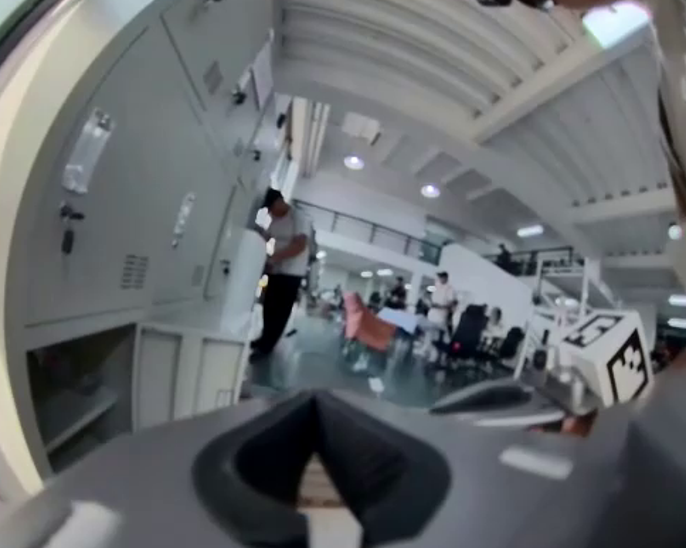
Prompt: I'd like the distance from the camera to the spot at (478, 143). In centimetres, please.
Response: 168.4

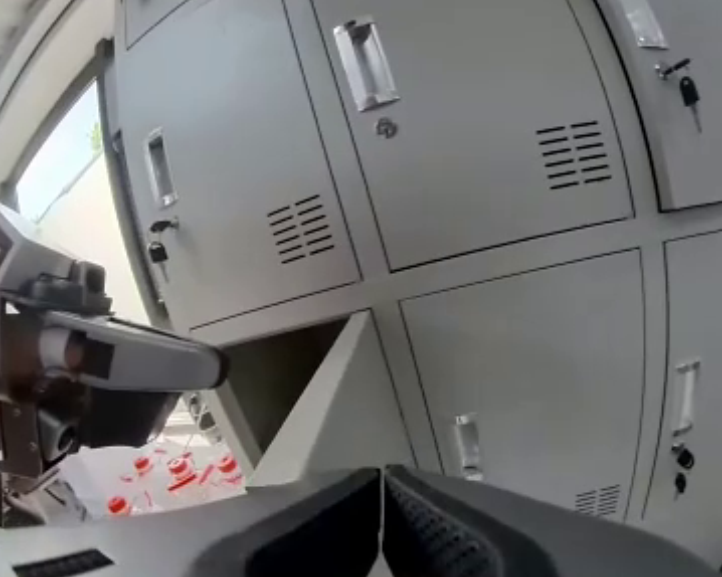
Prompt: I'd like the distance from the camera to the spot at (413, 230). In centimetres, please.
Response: 29.8

